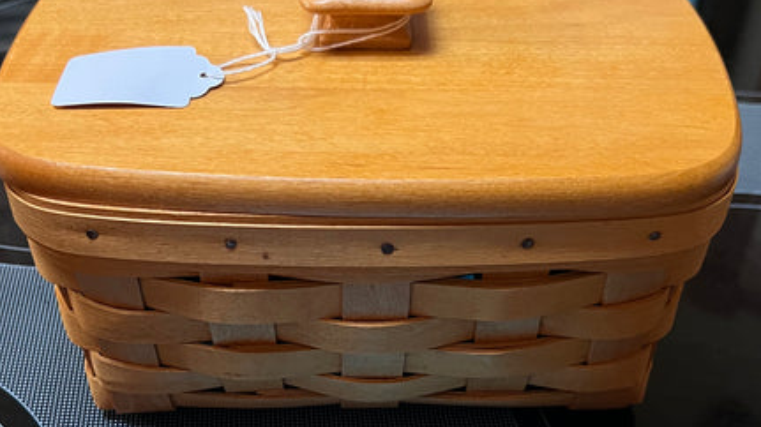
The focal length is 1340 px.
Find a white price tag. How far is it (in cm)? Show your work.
Pixel: (136, 78)
Endpoints: (59, 82), (223, 73)
Size in the image = sqrt((223 - 59)**2 + (82 - 73)**2) = 164 px
Actual size ~ 4.8 cm
Depth = focal length * actual size / size in the image = 1340 * 4.8 / 164 = 39.2 cm
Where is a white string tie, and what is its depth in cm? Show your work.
Pixel: (295, 46)
Endpoints: (203, 74), (408, 20)
Size in the image = sqrt((408 - 203)**2 + (74 - 20)**2) = 212 px
Actual size ~ 6.4 cm
Depth = focal length * actual size / size in the image = 1340 * 6.4 / 212 = 40.5 cm
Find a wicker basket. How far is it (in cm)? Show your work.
Pixel: (357, 239)
Endpoints: (13, 207), (701, 260)
Size in the image = sqrt((701 - 13)**2 + (260 - 207)**2) = 690 px
Actual size ~ 19.9 cm
Depth = focal length * actual size / size in the image = 1340 * 19.9 / 690 = 38.6 cm
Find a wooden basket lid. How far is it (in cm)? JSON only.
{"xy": [378, 126], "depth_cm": 37.6}
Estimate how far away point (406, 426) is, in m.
0.434
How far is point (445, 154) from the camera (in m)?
0.368
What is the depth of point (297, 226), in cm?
36.7
